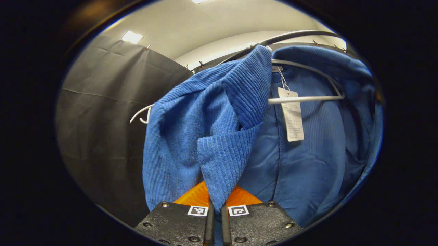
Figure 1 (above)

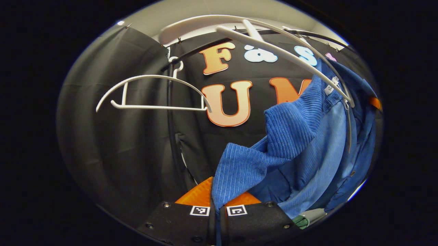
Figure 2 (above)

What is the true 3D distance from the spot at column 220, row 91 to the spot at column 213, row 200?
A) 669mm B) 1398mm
A) 669mm
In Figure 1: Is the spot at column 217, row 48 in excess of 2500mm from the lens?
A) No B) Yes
A) No
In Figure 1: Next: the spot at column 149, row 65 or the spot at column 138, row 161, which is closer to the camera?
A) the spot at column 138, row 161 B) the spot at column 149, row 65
A) the spot at column 138, row 161
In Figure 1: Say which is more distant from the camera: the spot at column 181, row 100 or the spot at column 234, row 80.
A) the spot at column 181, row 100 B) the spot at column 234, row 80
A) the spot at column 181, row 100
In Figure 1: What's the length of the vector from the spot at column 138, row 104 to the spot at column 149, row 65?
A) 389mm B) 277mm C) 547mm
A) 389mm
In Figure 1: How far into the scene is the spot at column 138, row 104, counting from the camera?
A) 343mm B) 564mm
B) 564mm
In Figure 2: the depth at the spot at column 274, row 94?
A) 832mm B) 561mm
B) 561mm
